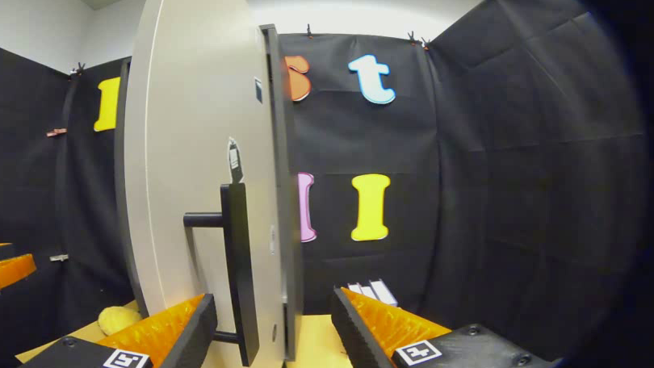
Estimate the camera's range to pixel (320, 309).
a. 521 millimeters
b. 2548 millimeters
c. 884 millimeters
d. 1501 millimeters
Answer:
c
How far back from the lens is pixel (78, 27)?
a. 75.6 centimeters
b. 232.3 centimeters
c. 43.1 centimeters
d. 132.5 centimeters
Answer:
a
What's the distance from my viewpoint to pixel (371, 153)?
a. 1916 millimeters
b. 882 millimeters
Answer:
b
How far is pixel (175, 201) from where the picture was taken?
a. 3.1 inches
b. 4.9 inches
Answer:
b
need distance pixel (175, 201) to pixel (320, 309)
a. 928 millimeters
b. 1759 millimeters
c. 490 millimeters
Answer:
a
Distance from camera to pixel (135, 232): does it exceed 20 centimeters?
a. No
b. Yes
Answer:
a
